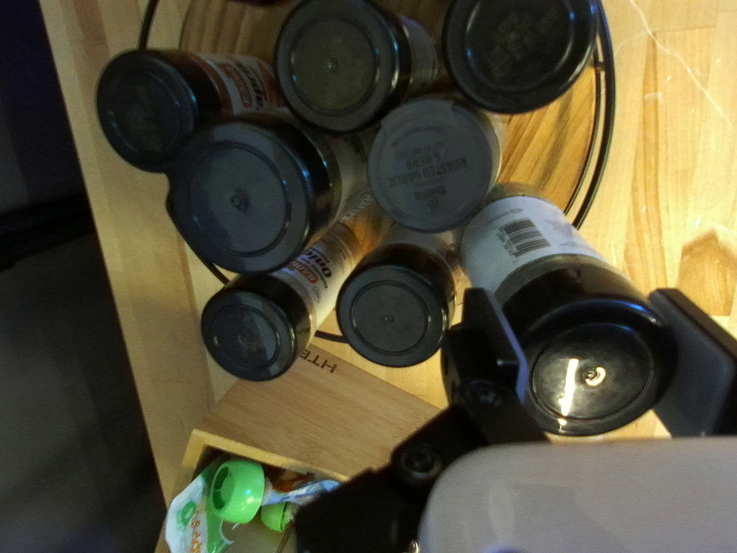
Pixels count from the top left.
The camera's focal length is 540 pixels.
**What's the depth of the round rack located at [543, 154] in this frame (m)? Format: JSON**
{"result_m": 0.27}

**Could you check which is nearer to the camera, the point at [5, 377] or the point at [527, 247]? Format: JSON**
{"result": "point at [527, 247]"}

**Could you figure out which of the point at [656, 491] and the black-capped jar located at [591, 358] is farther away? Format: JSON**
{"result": "black-capped jar located at [591, 358]"}

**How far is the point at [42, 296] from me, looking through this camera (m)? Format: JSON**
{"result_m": 0.53}

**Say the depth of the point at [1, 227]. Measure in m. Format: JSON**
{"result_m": 0.49}

